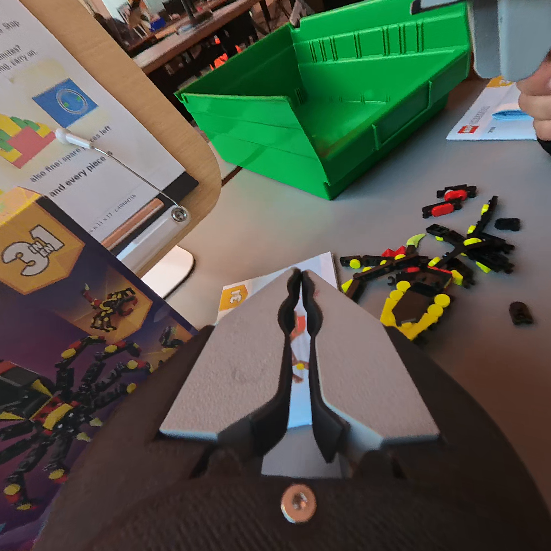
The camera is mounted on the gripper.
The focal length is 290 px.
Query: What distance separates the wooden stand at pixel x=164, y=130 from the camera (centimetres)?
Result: ~27.0 centimetres
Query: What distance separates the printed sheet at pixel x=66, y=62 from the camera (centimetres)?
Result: ~24.4 centimetres
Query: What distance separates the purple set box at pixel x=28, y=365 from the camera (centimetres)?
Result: ~14.9 centimetres
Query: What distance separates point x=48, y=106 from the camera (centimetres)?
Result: ~23.4 centimetres
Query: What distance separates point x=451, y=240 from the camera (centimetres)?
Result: ~19.6 centimetres
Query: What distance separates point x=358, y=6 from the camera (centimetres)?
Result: ~36.4 centimetres
